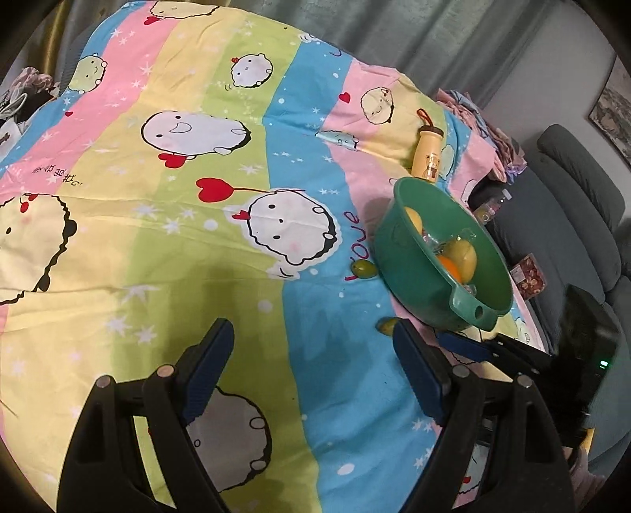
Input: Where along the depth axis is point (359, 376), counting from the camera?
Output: ~17.2cm
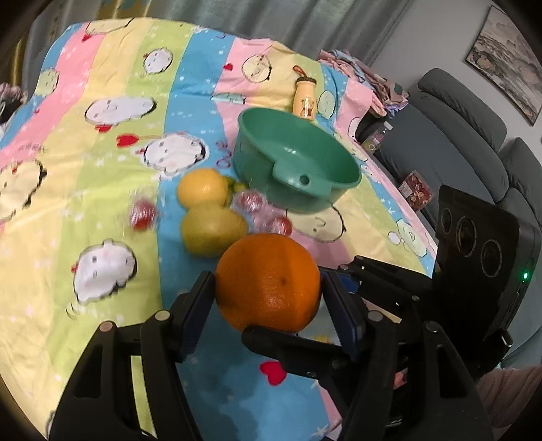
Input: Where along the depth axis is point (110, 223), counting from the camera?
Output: ~17.5cm
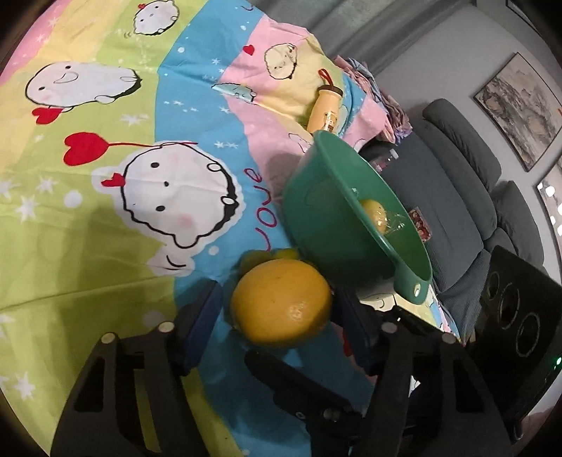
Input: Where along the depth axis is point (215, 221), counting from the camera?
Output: ~15.3cm
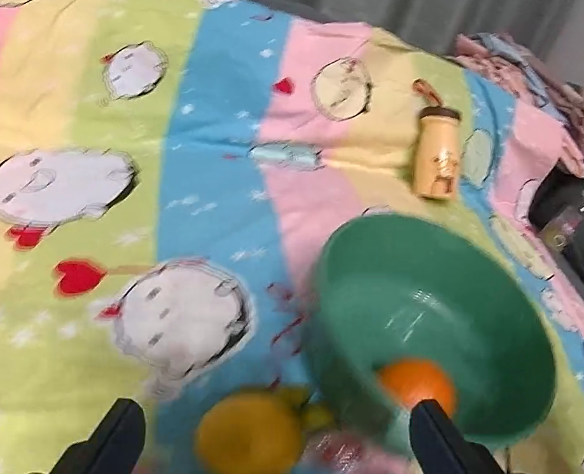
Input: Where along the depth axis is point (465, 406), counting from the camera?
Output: ~28.0cm
